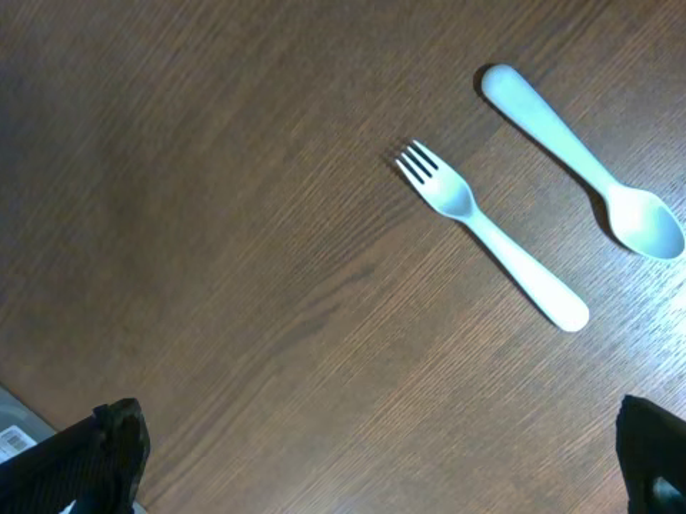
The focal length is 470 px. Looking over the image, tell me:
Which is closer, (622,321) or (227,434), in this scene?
(622,321)

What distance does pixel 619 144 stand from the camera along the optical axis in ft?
0.899

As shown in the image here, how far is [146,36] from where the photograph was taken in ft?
1.003

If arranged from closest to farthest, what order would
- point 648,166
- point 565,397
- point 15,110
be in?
1. point 648,166
2. point 565,397
3. point 15,110

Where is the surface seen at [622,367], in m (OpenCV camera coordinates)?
(0.185, 0.073, 0.295)

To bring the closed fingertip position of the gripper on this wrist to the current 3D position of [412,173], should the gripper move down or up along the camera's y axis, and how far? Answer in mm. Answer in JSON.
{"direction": "up", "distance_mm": 87}

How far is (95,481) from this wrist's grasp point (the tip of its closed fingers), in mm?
50

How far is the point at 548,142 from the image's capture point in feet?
0.898

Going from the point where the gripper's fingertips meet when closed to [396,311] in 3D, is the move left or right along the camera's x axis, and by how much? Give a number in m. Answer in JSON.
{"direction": "right", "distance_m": 0.031}

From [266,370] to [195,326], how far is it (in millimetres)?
59

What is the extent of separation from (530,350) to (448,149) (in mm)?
144

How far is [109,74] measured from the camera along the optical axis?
31.3 cm

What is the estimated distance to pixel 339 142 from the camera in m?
0.298

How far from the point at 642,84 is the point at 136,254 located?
34.5cm

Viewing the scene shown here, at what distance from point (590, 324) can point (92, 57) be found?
0.372 metres

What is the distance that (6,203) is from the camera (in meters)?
0.338

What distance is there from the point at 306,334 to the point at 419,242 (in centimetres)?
10.0

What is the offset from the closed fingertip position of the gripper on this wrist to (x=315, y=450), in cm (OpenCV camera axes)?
(-2.5, 10.5, 24.0)

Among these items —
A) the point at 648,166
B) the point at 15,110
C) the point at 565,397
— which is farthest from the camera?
the point at 15,110

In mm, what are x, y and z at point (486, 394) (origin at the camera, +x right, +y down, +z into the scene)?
(98, 94, 310)

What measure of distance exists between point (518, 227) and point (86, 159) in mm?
292

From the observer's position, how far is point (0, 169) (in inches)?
13.17

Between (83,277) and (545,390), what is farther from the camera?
(83,277)

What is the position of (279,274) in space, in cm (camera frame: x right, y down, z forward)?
(-4.2, 1.2, 31.8)

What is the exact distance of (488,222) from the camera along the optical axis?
0.946 ft

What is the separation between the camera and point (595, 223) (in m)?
0.283
